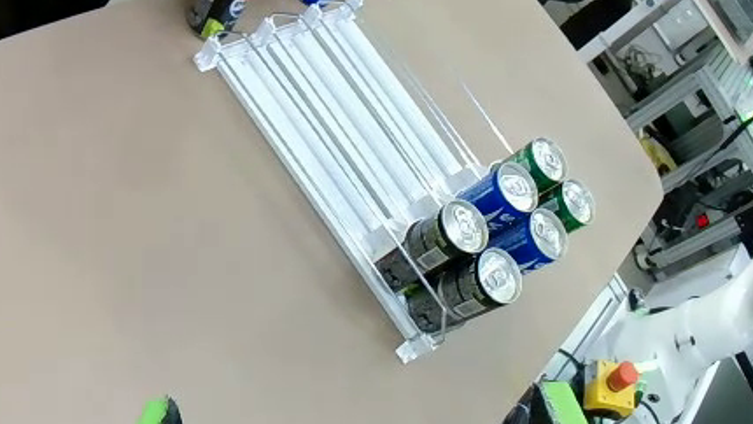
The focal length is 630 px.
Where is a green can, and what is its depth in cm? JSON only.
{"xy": [573, 202], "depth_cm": 61.3}
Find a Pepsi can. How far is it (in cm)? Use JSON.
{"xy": [538, 240], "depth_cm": 56.4}
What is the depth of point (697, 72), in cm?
190.0
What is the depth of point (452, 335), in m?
0.66
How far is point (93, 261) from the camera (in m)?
0.51
